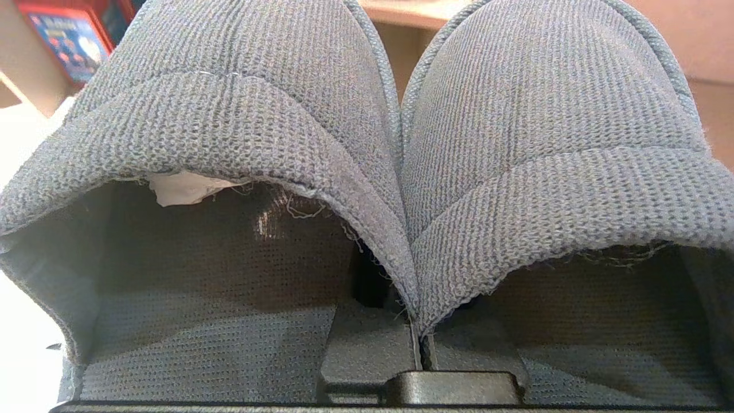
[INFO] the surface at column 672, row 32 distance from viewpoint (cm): 94.9
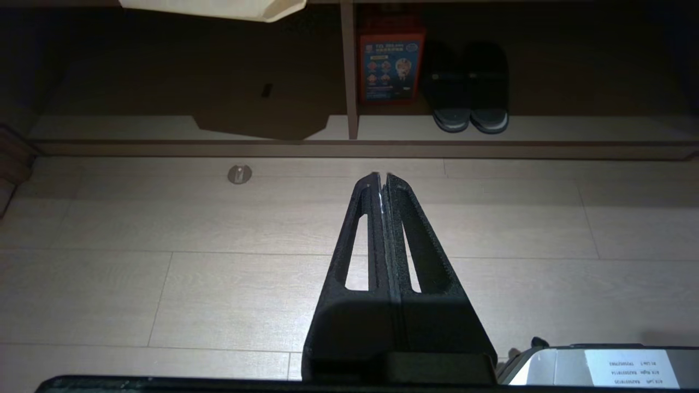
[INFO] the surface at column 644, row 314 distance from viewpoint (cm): 68.5
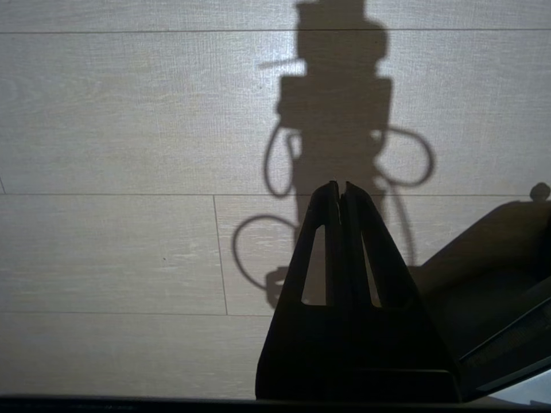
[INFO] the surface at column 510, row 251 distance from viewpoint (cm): 48.0
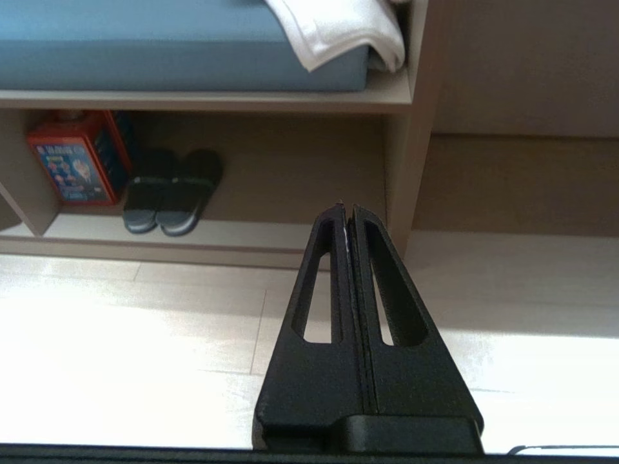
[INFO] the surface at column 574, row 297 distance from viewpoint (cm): 86.3
